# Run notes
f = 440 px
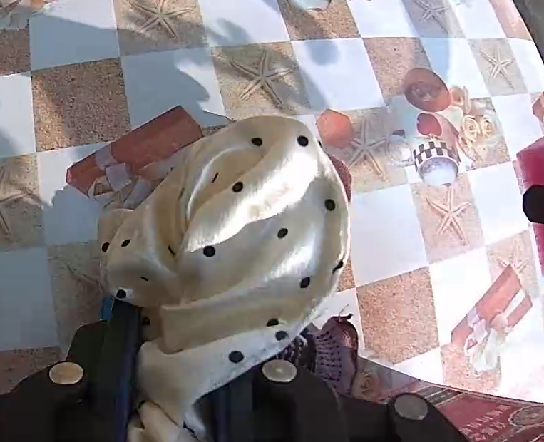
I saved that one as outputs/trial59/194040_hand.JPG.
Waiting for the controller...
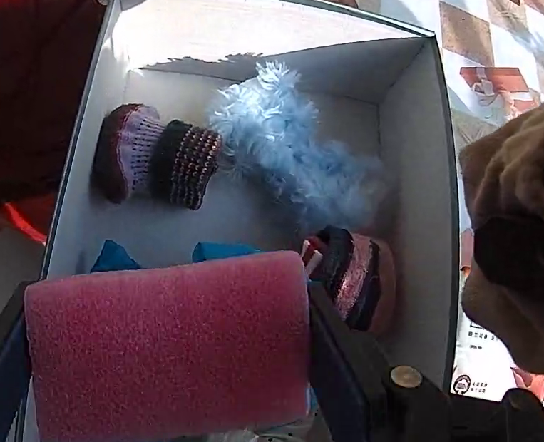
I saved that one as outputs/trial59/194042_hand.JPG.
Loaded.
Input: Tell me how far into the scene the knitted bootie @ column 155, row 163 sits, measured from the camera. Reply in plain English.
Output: The knitted bootie @ column 155, row 163 is at a depth of 24.3 centimeters.
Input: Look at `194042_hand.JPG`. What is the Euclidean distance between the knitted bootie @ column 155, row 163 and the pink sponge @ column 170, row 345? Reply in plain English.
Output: A straight line from the knitted bootie @ column 155, row 163 to the pink sponge @ column 170, row 345 would be 16.6 centimeters long.
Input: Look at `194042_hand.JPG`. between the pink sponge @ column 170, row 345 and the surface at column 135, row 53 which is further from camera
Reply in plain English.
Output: Of the pink sponge @ column 170, row 345 and the surface at column 135, row 53, the more distant from the viewpoint is the surface at column 135, row 53.
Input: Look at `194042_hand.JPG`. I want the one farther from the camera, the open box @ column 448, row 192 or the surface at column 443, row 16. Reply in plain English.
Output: Comparing the open box @ column 448, row 192 with the surface at column 443, row 16, the object at greater depth is the surface at column 443, row 16.
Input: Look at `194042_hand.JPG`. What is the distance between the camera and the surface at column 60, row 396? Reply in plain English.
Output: The z-distance from the camera to the surface at column 60, row 396 is 8.7 centimeters.
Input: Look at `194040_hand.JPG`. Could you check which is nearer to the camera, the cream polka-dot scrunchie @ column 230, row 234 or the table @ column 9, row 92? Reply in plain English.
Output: Checking the cream polka-dot scrunchie @ column 230, row 234 against the table @ column 9, row 92, the one with less depth is the cream polka-dot scrunchie.
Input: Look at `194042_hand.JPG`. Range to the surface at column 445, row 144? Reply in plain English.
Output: The range from the camera to the surface at column 445, row 144 is 23.3 centimeters.
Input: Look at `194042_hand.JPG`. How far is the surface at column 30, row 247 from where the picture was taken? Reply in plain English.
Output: The picture puts the surface at column 30, row 247 at a depth of 75.3 centimeters.
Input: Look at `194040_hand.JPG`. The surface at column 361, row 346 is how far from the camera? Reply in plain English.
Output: The picture puts the surface at column 361, row 346 at a depth of 29.5 centimeters.
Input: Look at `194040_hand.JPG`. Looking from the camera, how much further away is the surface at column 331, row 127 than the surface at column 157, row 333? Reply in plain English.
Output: The camera's distance to the surface at column 331, row 127 is greater than its distance to the surface at column 157, row 333 by 22.4 centimeters.
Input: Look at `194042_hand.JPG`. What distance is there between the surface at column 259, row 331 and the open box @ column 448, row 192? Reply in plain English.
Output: Straight-line distance, the surface at column 259, row 331 to the open box @ column 448, row 192: 16.6 centimeters.
